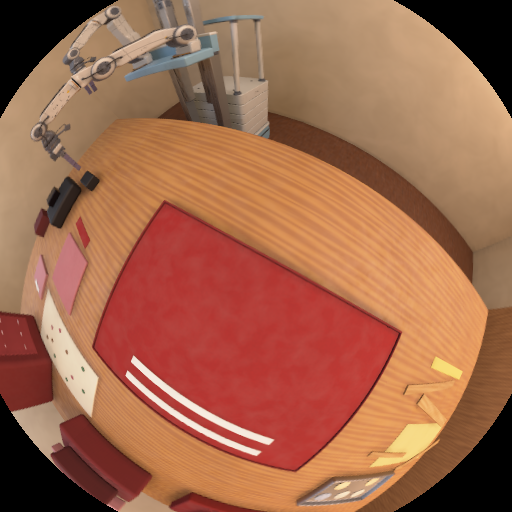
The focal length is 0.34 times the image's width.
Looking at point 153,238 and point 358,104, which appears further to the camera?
point 358,104

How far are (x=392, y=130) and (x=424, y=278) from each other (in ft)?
5.000

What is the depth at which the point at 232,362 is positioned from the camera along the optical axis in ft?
1.014

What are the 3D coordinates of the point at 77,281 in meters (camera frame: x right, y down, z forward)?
(-0.599, 0.086, 0.364)

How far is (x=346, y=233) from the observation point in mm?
384

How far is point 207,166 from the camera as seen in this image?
44.6 cm

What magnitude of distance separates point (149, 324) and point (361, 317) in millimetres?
477

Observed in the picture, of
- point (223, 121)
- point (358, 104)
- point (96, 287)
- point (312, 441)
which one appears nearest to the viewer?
point (312, 441)

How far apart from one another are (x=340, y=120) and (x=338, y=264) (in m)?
1.697

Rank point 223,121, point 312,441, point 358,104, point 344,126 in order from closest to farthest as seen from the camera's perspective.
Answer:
point 312,441 → point 223,121 → point 358,104 → point 344,126

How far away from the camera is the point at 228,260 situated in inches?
14.20

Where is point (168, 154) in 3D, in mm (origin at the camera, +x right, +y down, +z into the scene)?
(-296, -344, 472)

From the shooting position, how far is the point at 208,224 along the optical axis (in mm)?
376

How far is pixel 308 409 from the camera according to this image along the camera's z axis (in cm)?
27.2

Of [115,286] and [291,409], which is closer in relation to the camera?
[291,409]

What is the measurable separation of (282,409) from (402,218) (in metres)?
0.602

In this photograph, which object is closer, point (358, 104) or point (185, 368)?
point (185, 368)

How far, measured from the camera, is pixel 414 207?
1.186m

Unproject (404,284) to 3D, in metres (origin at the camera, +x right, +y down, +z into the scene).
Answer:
(0.397, 0.076, 0.345)

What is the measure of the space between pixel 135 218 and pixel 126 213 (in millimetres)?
52

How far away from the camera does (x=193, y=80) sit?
1.328m

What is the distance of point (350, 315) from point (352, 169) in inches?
58.40

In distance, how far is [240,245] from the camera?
0.368 m
